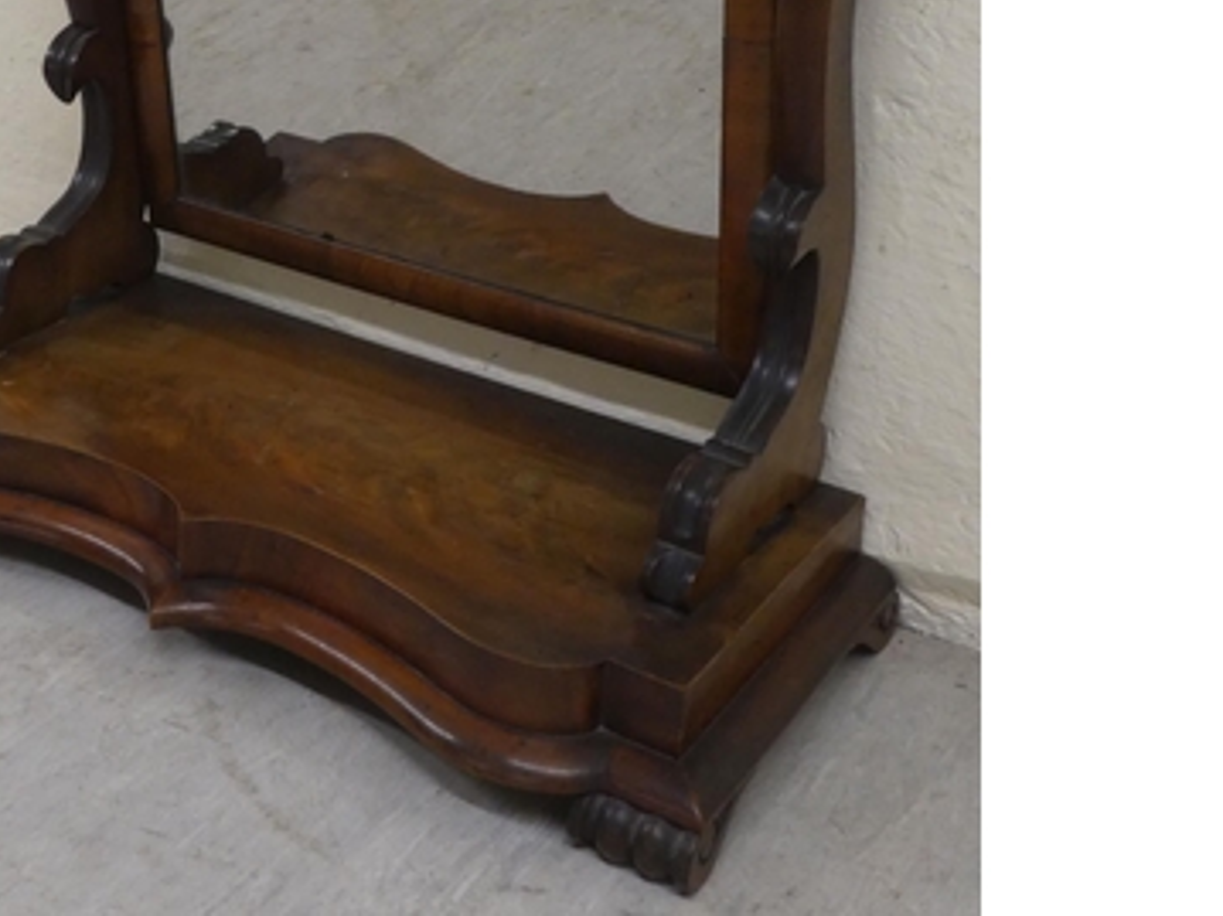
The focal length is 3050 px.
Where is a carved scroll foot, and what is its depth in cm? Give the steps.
Location: (645, 842)
Opposite edges: (570, 815), (713, 866)
Size in the image = √((713 - 570)² + (866 - 815)²) = 152 px
Physical size ≈ 7.6 cm
Distance = focal length · physical size / size in the image = 3050 · 7.6 / 152 = 152.5 cm
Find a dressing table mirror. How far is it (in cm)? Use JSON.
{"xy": [444, 42], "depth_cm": 174.0}
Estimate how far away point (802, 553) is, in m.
1.65
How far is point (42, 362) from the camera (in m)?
1.85
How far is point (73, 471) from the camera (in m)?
1.76
